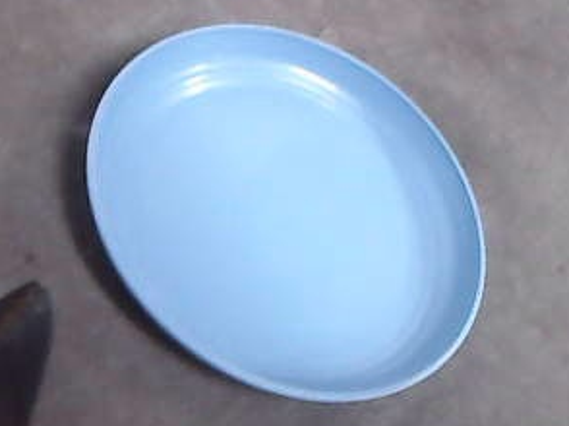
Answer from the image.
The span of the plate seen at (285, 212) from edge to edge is 20 cm.
